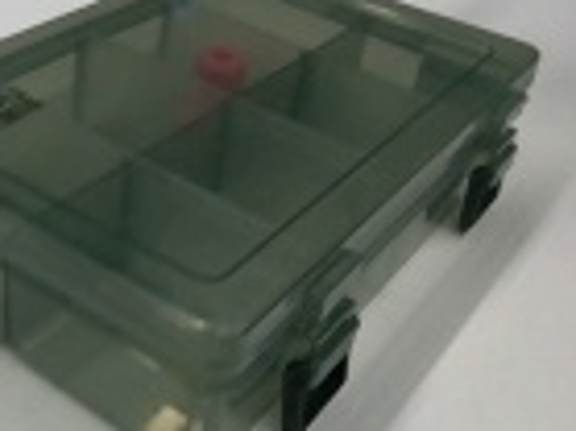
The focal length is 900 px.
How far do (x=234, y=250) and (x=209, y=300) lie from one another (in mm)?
24

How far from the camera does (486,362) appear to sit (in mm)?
267

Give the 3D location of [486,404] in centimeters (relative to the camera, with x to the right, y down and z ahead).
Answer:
(5.3, 5.1, 25.3)

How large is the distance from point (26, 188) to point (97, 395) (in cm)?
5.4

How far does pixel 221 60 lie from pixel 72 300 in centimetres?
13.3

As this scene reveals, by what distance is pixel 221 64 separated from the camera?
1.004ft

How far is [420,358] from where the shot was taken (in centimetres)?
26.2

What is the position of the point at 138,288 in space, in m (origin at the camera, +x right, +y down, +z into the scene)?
(-0.032, 0.016, 0.192)

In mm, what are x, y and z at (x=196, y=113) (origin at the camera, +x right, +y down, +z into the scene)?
(-30, -33, 286)

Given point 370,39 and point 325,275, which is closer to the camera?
point 325,275

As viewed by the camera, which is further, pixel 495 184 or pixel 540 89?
pixel 540 89

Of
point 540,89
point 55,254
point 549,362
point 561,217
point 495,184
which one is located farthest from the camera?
point 540,89

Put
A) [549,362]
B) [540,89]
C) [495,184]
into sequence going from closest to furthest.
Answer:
[549,362] → [495,184] → [540,89]

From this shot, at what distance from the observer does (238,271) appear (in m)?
0.201

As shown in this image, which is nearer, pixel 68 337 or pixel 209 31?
pixel 68 337

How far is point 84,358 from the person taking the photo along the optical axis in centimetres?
21.3

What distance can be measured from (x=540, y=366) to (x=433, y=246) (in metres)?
0.056

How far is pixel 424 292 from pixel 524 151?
111mm

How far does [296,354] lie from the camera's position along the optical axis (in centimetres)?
21.2

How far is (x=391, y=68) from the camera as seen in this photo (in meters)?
0.349

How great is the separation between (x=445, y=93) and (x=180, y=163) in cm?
8.6

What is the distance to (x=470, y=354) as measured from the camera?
0.878 ft

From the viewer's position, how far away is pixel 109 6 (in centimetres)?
31.5
